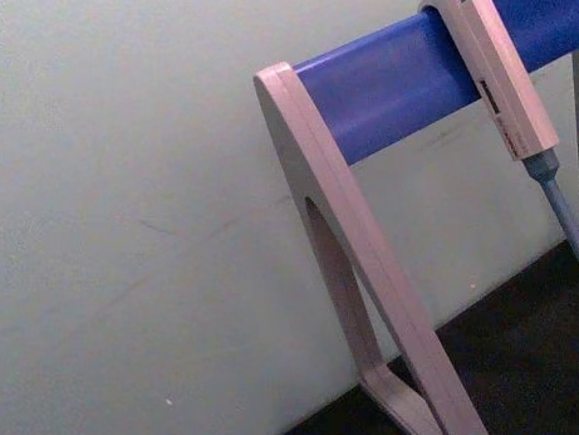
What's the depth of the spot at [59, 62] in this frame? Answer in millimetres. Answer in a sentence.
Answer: In this image, the depth of the spot at [59, 62] is roughly 374 millimetres.
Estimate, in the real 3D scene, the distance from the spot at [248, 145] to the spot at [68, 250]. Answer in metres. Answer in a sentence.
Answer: The 3D distance between the spot at [248, 145] and the spot at [68, 250] comes to 0.163 metres.
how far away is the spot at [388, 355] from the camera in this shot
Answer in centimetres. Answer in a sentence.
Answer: Seen from the camera, the spot at [388, 355] lies at a depth of 45.7 centimetres.
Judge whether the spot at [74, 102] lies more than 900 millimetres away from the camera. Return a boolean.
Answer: False
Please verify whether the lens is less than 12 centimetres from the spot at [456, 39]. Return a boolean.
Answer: False
